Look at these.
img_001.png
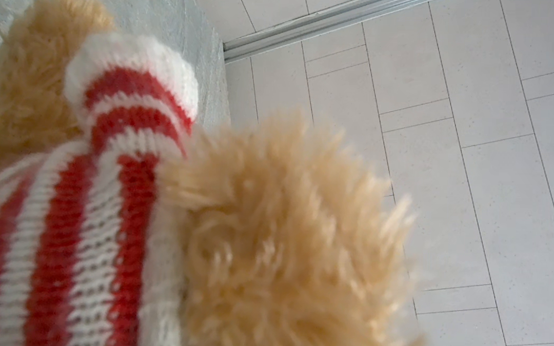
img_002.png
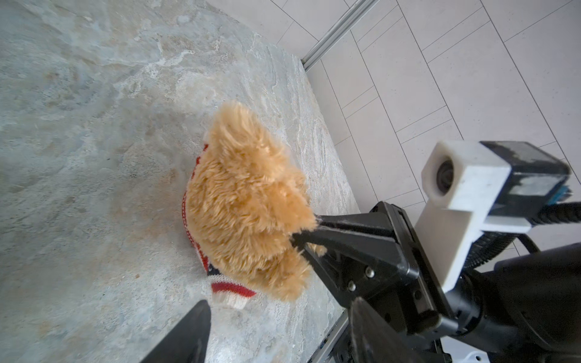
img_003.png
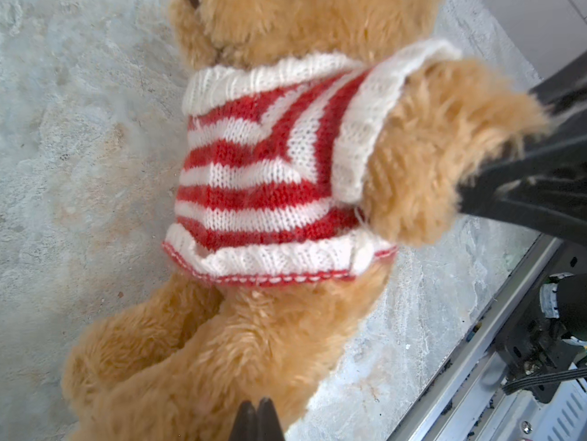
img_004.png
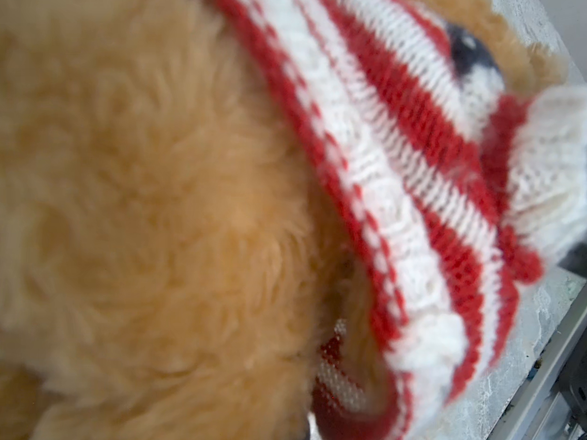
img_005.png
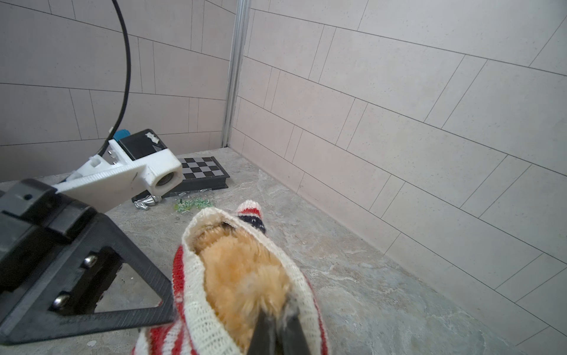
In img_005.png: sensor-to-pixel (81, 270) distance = 116mm
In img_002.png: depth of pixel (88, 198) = 209mm
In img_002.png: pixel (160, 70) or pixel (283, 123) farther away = pixel (283, 123)
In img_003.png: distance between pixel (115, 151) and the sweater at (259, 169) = 185mm
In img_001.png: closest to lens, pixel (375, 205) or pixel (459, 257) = pixel (375, 205)
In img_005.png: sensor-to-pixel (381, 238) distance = 595mm
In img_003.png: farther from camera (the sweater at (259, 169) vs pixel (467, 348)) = pixel (467, 348)
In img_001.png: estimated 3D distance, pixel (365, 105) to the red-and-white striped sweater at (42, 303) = 768mm
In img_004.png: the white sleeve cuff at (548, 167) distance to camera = 51mm
